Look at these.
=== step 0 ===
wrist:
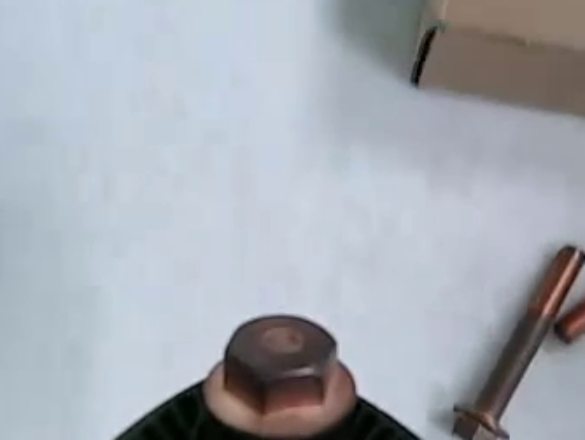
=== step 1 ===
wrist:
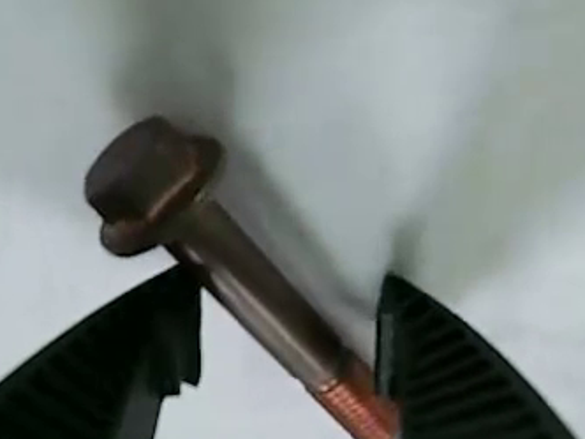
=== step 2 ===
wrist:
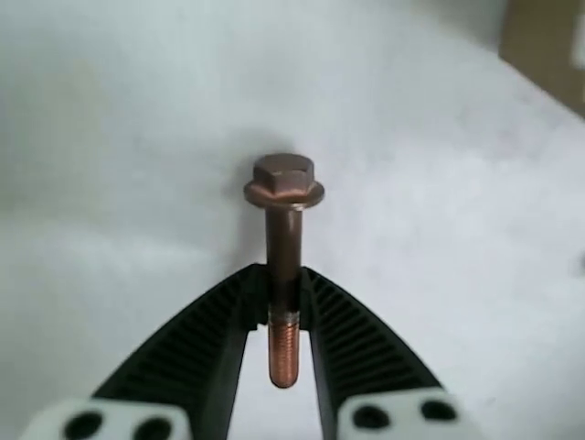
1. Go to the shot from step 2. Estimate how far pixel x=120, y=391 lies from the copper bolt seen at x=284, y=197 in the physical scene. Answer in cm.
5.5 centimetres.
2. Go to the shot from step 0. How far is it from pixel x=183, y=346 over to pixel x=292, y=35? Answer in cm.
11.5 centimetres.
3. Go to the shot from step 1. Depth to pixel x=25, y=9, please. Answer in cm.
10.1 centimetres.
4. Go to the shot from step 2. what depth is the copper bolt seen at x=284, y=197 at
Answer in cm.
10.4 centimetres.
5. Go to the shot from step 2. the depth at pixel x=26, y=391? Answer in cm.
17.4 centimetres.
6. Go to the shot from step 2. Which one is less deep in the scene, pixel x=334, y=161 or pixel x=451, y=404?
Pixel x=451, y=404.
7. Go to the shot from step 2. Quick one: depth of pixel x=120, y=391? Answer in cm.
8.1 centimetres.
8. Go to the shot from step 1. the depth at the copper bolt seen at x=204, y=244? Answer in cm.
11.2 centimetres.
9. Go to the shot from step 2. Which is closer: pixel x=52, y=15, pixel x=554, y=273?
Pixel x=52, y=15.
